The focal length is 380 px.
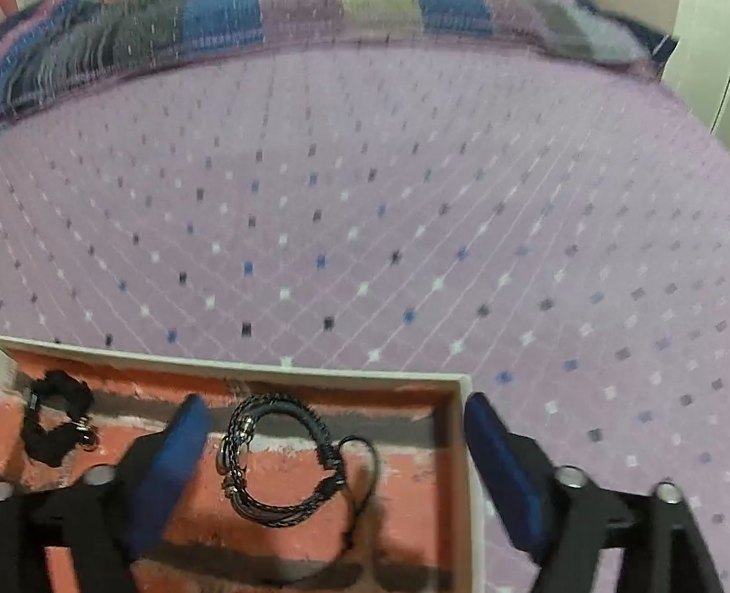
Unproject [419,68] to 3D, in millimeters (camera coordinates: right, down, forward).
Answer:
(100, -384, 564)

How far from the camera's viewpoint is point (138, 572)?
0.139 metres

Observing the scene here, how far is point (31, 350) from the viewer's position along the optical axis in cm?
19.2

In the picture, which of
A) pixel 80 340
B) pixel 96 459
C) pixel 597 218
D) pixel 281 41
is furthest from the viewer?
pixel 281 41

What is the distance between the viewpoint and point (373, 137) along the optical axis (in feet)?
1.303

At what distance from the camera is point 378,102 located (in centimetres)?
46.1

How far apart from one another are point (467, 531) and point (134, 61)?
2.951 ft

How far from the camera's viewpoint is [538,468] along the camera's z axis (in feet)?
0.257

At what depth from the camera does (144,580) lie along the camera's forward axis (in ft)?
0.448

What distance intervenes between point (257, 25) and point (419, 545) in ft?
2.717

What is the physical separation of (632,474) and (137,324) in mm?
356

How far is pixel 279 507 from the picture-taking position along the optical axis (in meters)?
0.171

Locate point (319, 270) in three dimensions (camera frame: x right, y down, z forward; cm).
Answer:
(-3.3, -1.9, 27.4)

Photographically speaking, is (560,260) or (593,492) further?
(560,260)

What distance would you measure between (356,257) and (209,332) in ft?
0.388

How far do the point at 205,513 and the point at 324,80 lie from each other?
56.4cm

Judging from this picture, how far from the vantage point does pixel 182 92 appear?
51.5 centimetres

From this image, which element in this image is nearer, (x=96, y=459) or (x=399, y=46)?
(x=96, y=459)

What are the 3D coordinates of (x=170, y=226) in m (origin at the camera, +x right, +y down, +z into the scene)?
(-0.169, -0.062, 0.301)

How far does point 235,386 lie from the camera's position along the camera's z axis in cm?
20.2

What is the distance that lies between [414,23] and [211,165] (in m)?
0.582

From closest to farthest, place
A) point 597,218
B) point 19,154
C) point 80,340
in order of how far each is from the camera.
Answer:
point 80,340
point 597,218
point 19,154

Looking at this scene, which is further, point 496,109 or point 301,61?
point 301,61
